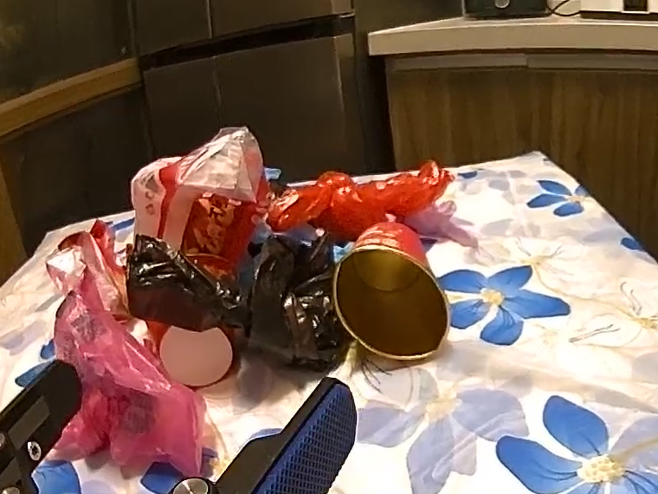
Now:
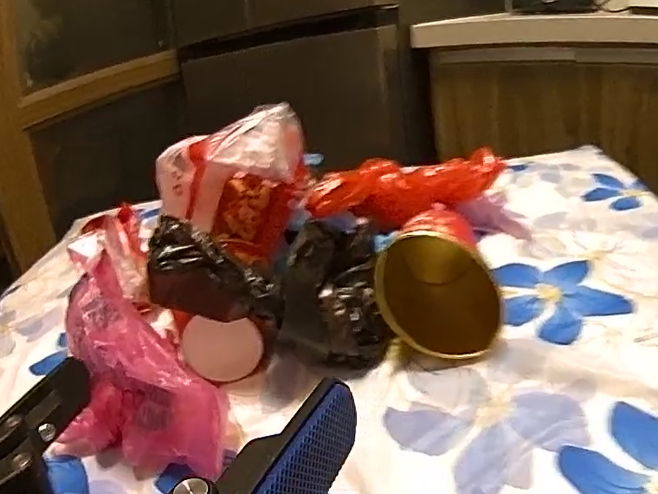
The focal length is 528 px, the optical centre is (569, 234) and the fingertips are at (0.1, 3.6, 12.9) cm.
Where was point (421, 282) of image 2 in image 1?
[374, 290]
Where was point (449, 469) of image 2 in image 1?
[403, 459]
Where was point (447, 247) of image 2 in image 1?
[396, 259]
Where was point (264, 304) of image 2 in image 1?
[234, 314]
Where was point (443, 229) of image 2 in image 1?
[392, 242]
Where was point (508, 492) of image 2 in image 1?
[455, 478]
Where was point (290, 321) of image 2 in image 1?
[257, 329]
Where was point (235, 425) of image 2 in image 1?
[210, 425]
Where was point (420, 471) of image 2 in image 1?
[376, 461]
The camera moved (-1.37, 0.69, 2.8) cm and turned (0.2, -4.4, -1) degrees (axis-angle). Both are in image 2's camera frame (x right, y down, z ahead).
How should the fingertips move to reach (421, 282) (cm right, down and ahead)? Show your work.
Match in image 1: (374, 290)
Lens distortion: small
Corrected for the turn = (374, 290) rotated by (-0.2, 4.4, 1) degrees = (418, 287)
Shift in y = 287 - 282 = 5 px, too small to triangulate
Estimated depth ≈ 28.3 cm
Right of the camera ≈ -8.2 cm
Down from the camera ≈ 2.7 cm
Offset = (right, down, depth) - fingertips = (-8.2, 2.7, 28.3) - (0.1, 3.6, 12.9) = (-8.3, -0.9, 15.4) cm
Between the fingers? no
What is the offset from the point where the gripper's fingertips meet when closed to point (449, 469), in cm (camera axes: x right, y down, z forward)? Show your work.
Match in image 1: (403, 459)
Lens distortion: too large to triangulate
Estimated depth ≈ 22.2 cm
Right of the camera ≈ -5.5 cm
Down from the camera ≈ 10.9 cm
Offset = (right, down, depth) - fingertips = (-5.5, 10.9, 22.2) - (0.1, 3.6, 12.9) = (-5.6, 7.3, 9.3) cm
Between the fingers? no
